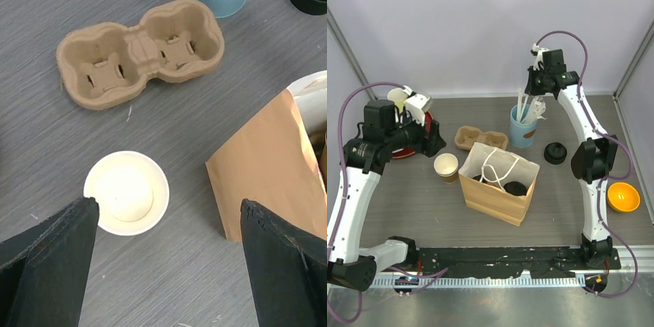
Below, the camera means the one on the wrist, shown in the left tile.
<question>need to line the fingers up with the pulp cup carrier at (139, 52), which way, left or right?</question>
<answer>left</answer>
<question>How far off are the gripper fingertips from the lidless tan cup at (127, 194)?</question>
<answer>approx. 23.8 centimeters</answer>
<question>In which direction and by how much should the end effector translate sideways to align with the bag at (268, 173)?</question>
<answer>right 7.7 centimeters</answer>
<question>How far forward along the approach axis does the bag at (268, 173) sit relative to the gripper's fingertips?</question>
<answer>approx. 8.1 centimeters</answer>
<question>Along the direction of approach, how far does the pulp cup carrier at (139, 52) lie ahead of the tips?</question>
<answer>approx. 30.1 centimeters</answer>
